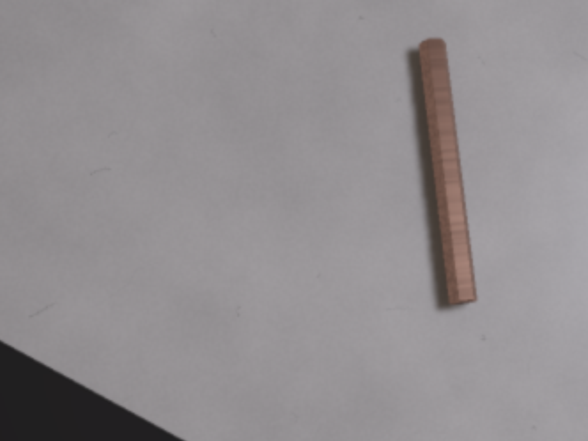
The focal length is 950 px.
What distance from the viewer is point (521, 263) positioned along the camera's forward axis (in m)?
0.232

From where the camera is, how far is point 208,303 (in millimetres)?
225

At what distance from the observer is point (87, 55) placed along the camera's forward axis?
0.235 meters

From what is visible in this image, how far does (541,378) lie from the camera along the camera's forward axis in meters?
0.226

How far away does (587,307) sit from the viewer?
0.757 ft

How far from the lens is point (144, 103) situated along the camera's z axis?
0.234 meters
